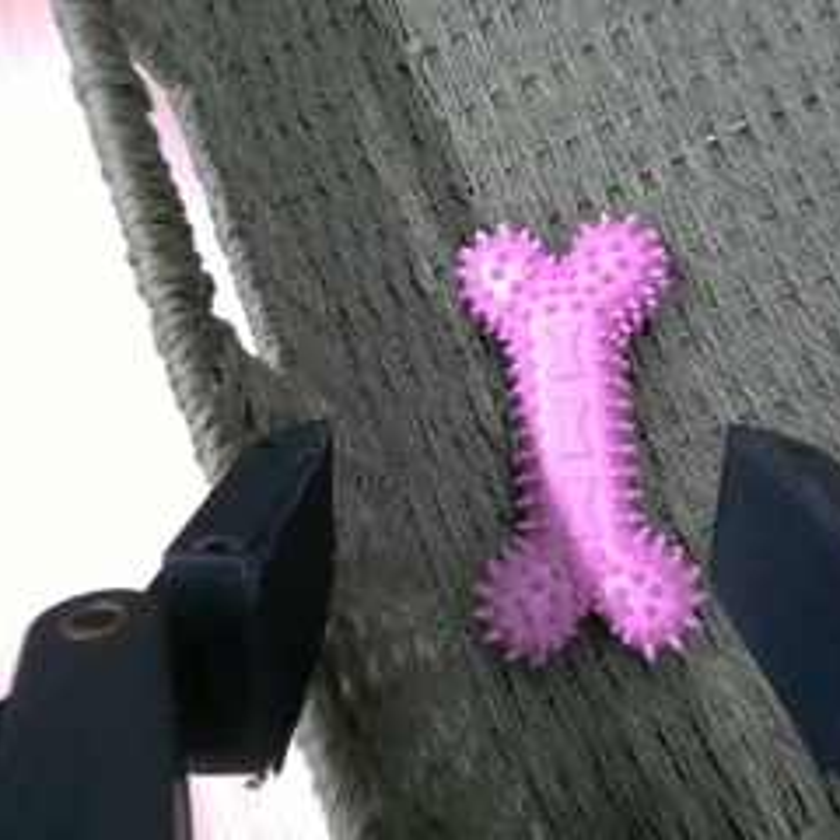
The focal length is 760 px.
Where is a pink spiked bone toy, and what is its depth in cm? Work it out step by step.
Location: (561, 306)
Opposite edges: (571, 251), (590, 611)
Size in pixels = sqrt((590 - 571)**2 + (611 - 251)**2) = 361 px
Actual size ~ 9.3 cm
Depth = focal length * actual size / size in pixels = 760 * 9.3 / 361 = 19.6 cm
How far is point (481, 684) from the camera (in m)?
0.218
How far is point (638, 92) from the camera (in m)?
0.235
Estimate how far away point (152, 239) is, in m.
0.126
